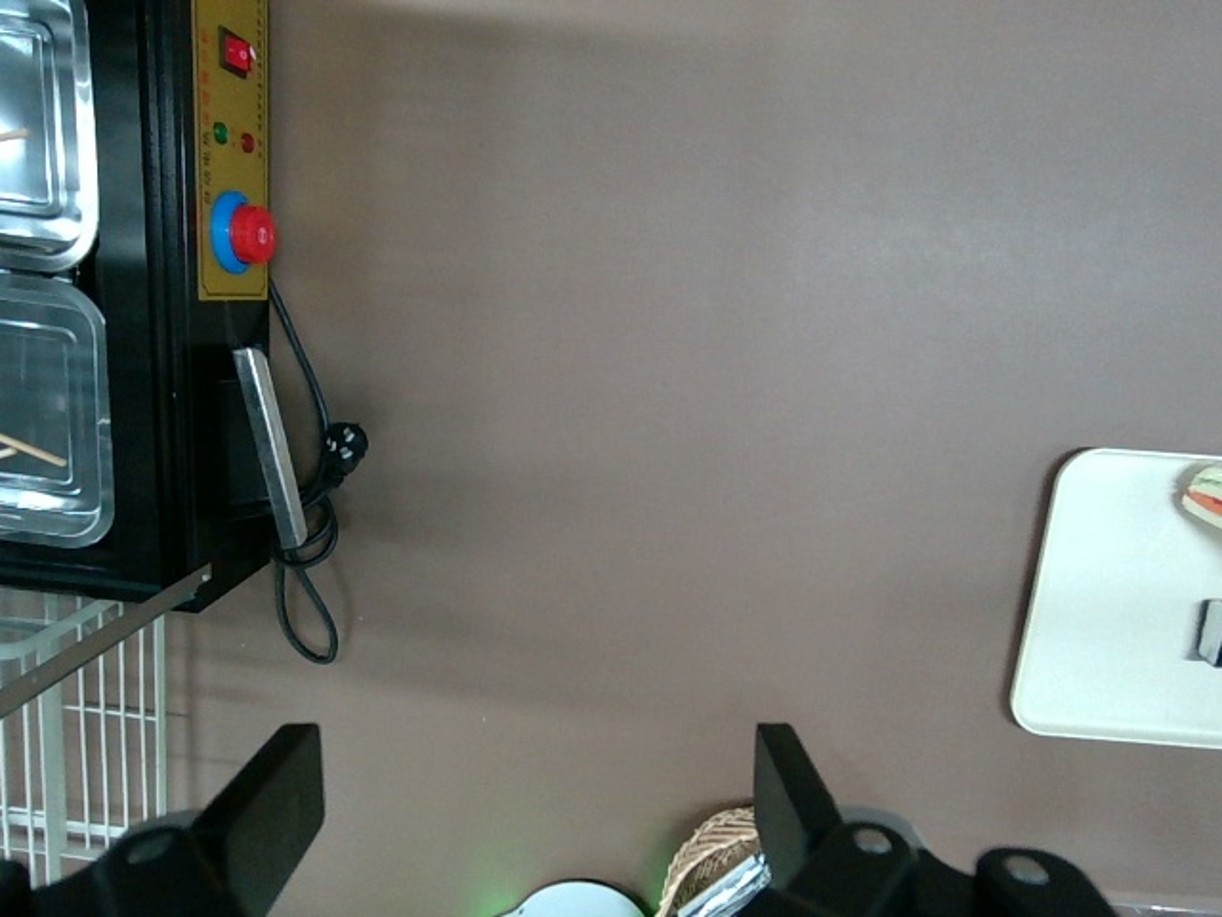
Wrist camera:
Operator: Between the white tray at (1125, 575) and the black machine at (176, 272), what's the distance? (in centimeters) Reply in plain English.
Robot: Around 74.3 cm, point to point.
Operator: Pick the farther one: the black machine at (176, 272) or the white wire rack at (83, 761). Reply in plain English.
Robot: It's the white wire rack.
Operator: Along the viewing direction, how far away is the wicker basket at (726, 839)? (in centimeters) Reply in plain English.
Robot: About 63.3 cm from the camera.
